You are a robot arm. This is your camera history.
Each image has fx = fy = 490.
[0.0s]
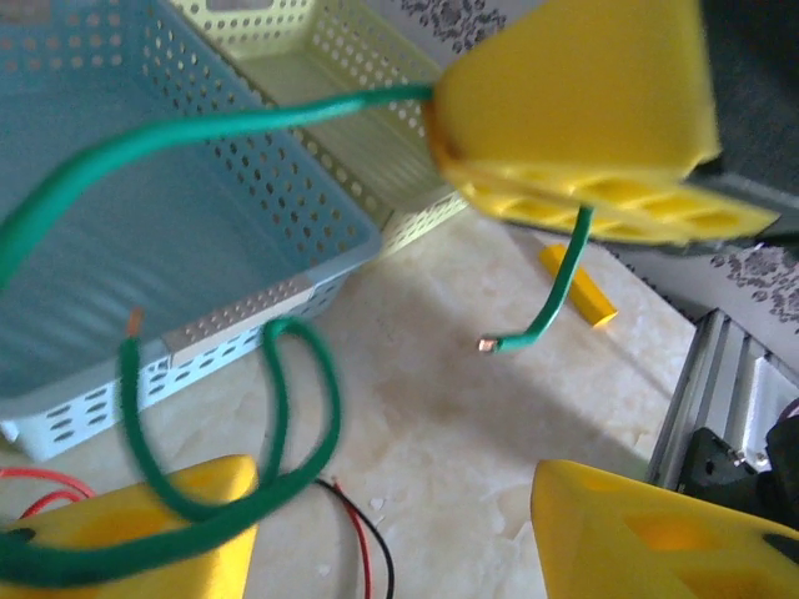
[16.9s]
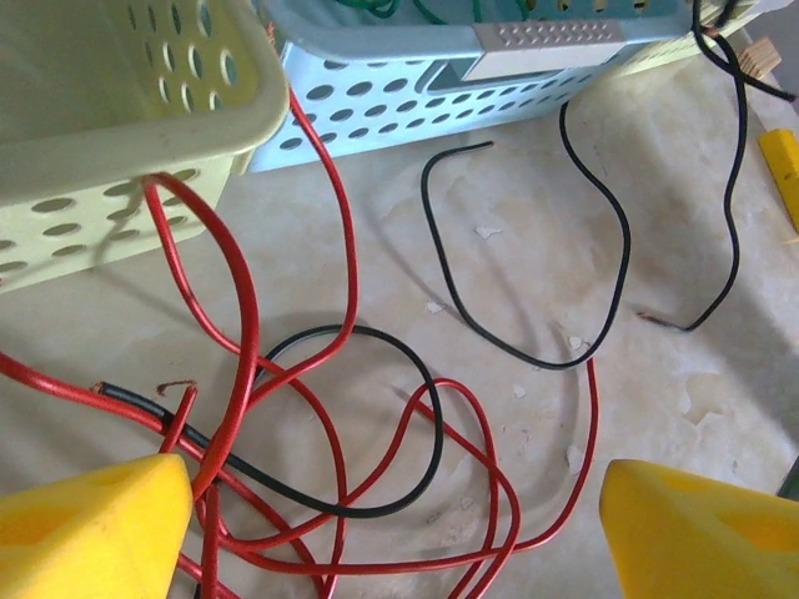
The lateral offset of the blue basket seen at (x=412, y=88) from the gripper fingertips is 6mm to the right.
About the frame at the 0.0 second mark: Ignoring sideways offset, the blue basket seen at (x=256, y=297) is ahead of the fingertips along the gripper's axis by 144mm.
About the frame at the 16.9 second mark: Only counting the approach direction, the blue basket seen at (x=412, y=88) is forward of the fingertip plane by 120mm.
